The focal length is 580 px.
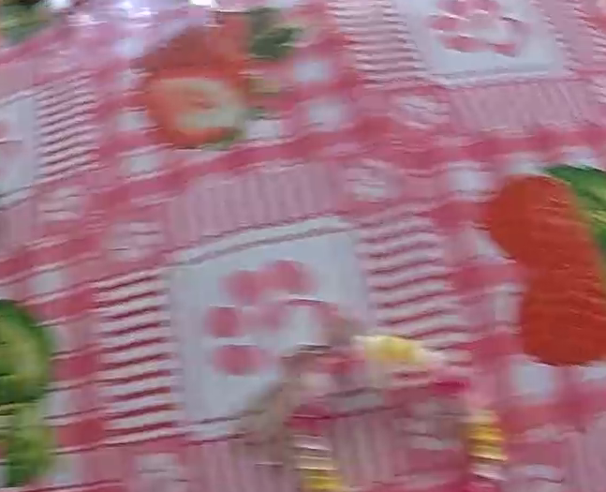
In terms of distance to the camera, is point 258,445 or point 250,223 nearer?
point 258,445

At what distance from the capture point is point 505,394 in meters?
0.19

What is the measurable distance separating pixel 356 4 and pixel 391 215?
12.1 cm

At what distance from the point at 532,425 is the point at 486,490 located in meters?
0.03

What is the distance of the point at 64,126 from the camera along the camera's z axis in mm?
258

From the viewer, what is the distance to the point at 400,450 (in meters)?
0.18

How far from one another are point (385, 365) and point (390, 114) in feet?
0.35

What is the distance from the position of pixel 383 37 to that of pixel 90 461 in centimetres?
22.3

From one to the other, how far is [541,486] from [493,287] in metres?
0.07

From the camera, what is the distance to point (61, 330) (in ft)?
0.69

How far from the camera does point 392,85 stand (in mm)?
245

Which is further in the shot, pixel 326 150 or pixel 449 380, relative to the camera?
pixel 326 150

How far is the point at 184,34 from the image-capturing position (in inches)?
10.80

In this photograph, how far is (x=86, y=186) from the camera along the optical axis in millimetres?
240

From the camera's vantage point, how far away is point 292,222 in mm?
221

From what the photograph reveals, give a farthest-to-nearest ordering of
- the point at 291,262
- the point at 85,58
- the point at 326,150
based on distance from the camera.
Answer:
1. the point at 85,58
2. the point at 326,150
3. the point at 291,262

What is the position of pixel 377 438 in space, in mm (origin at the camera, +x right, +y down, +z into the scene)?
(26, 62, 183)

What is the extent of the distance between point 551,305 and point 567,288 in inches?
0.40

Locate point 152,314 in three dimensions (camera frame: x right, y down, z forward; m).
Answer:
(-0.057, 0.025, 0.210)

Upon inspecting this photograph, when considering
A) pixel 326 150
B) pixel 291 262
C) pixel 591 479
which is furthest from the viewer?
pixel 326 150

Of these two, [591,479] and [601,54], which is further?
[601,54]

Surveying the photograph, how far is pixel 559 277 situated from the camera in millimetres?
202

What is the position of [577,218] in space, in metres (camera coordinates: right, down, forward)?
(0.110, -0.016, 0.212)
